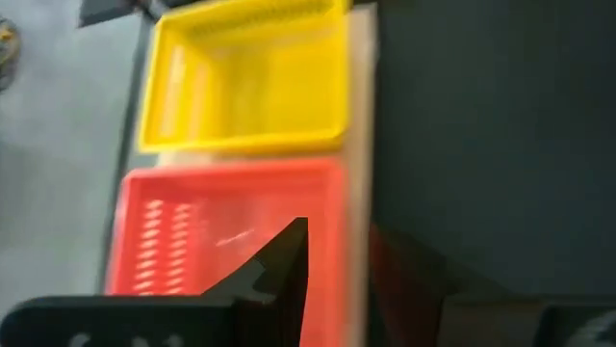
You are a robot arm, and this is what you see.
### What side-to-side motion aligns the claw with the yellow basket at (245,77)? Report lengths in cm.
Left by 7.1 cm.

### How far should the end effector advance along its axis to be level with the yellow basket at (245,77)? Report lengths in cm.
Approx. 20.9 cm.

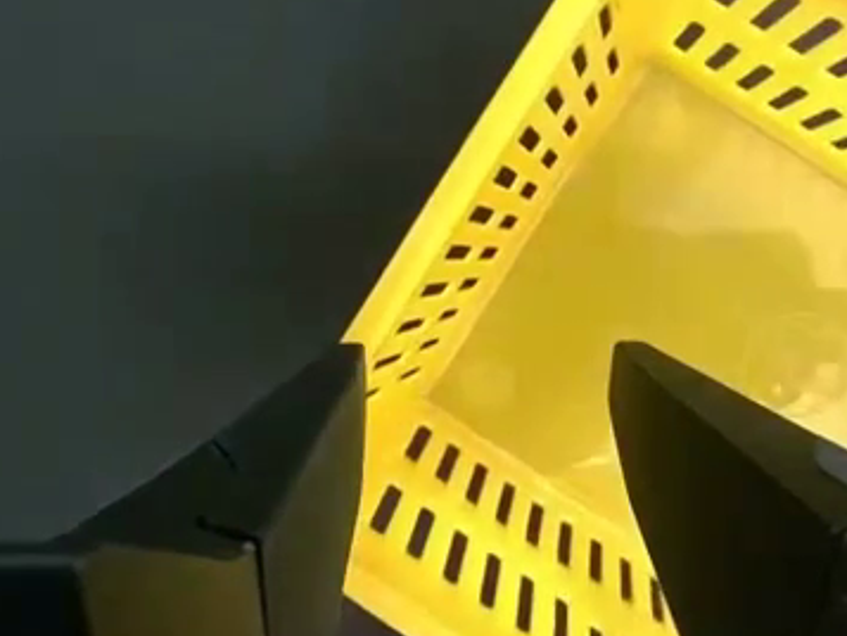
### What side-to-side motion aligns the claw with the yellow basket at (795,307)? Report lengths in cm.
Right by 7.1 cm.

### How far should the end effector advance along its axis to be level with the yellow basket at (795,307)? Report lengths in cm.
Approx. 6.3 cm.

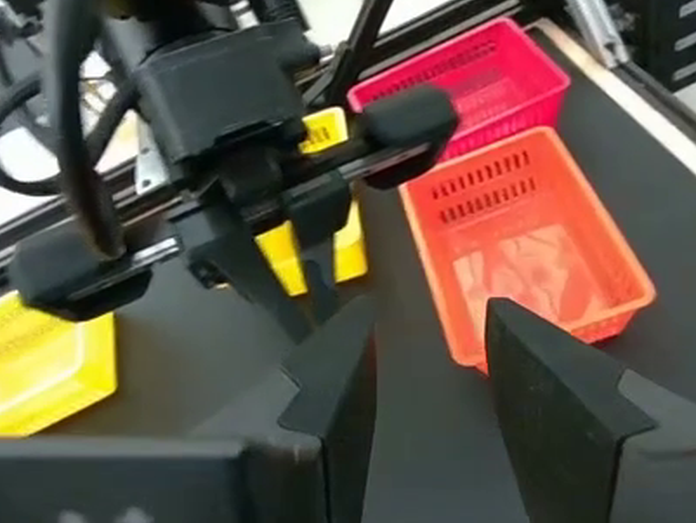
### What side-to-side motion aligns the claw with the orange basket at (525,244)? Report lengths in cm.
Right by 9.1 cm.

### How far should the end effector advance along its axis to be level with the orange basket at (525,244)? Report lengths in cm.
Approx. 27.6 cm.

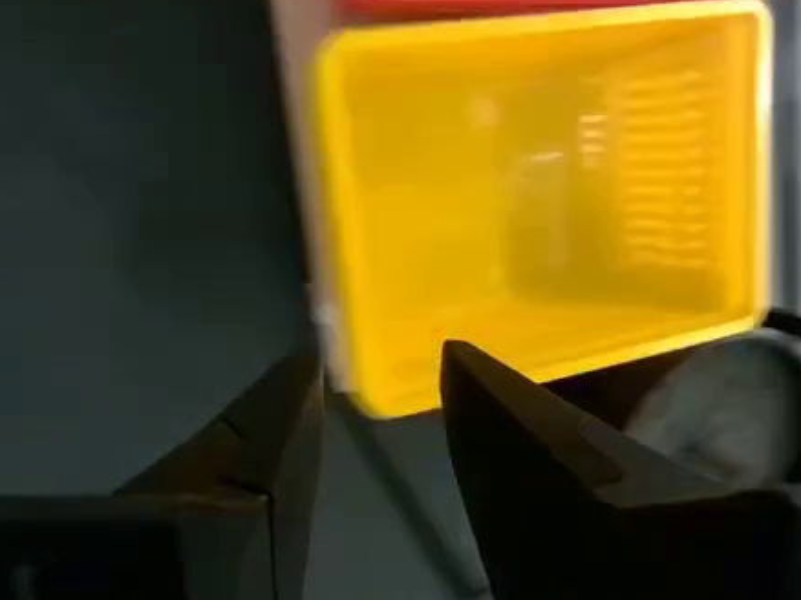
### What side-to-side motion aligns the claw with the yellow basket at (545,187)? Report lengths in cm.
Right by 9.4 cm.

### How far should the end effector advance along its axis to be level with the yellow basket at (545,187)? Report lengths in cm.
Approx. 20.6 cm.

